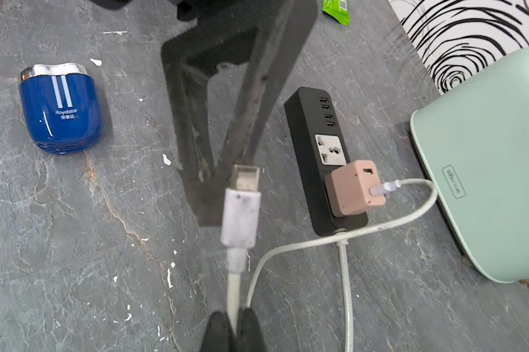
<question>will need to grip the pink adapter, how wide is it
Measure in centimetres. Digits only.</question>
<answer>4.8</answer>
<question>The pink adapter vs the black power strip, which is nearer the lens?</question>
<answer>pink adapter</answer>
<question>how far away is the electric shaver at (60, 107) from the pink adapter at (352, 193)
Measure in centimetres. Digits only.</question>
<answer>25.6</answer>
